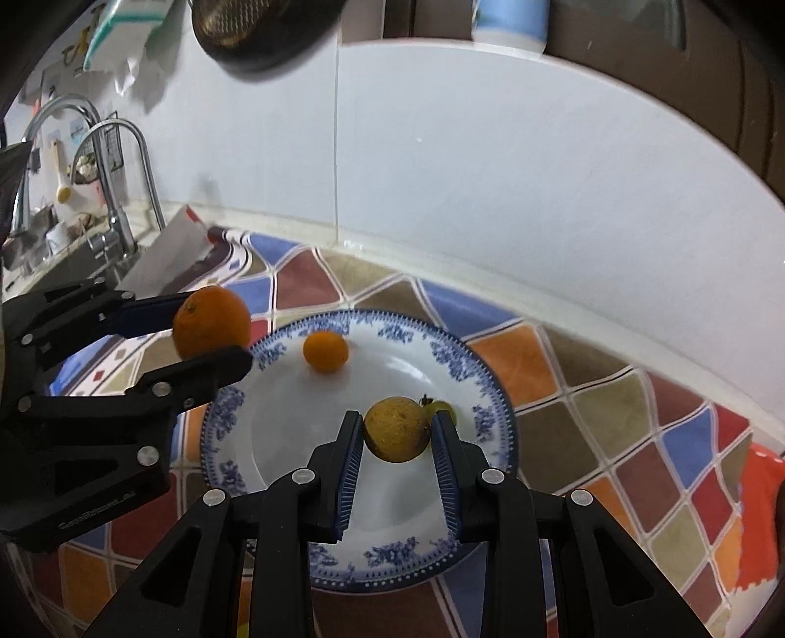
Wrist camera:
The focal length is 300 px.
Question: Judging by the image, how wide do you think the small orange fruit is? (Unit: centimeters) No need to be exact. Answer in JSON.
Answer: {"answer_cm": 4}

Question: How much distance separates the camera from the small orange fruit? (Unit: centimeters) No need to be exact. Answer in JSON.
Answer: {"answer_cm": 22}

